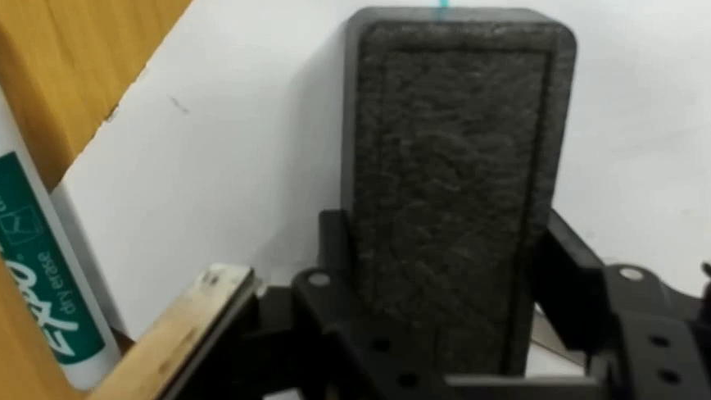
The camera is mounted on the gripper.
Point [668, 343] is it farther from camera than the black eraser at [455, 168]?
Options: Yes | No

No

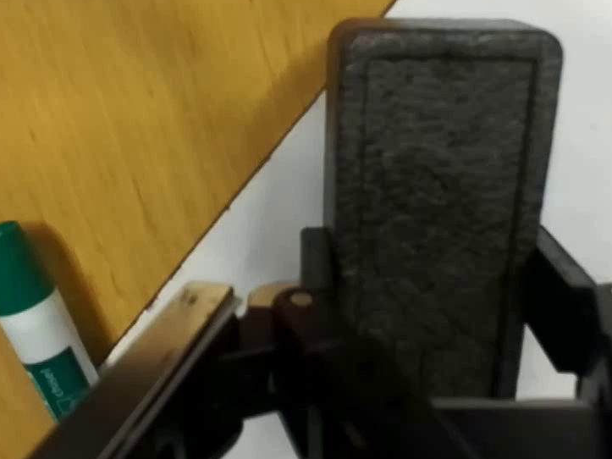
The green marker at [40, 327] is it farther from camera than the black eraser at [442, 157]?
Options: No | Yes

Yes

